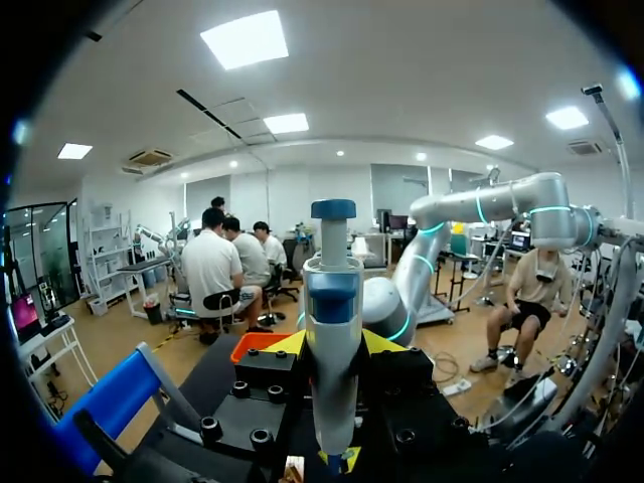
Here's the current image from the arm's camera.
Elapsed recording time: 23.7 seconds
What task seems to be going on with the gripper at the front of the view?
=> The gripper seems to be holding a white tool with blue parts upright.
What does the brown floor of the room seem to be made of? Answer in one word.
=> Wood
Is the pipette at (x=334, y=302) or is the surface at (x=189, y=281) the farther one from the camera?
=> The surface at (x=189, y=281)
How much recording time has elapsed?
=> 23.7 seconds
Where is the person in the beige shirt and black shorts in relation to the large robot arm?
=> The person is sitting to the right of the robot arm's base link, below its raised upper part.
